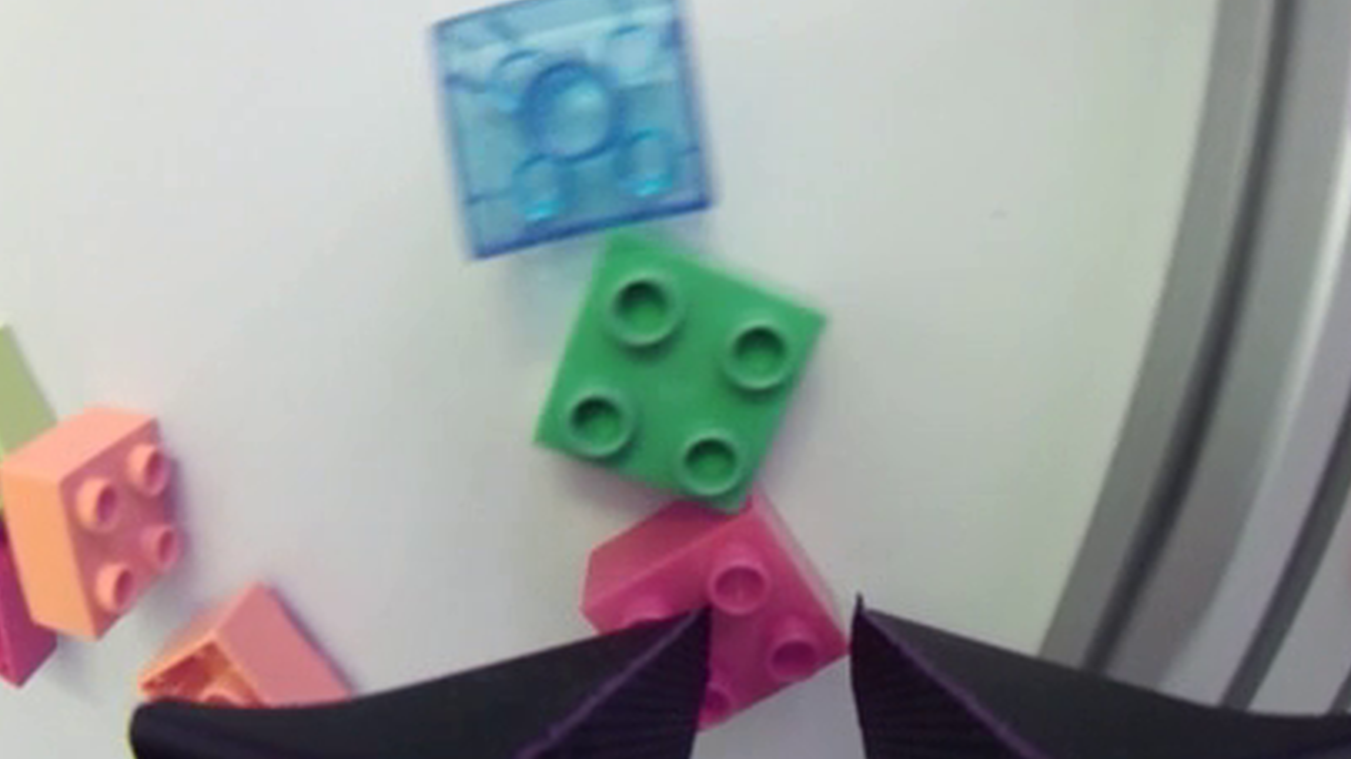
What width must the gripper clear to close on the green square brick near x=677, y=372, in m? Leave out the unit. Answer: 0.030
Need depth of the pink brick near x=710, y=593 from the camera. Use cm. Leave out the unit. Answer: 10.5
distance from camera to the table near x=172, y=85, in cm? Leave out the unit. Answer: 9.1
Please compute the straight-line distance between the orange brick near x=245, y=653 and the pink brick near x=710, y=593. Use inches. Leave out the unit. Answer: 3.3
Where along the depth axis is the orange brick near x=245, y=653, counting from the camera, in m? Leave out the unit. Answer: 0.104
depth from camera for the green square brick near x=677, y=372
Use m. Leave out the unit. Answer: 0.100
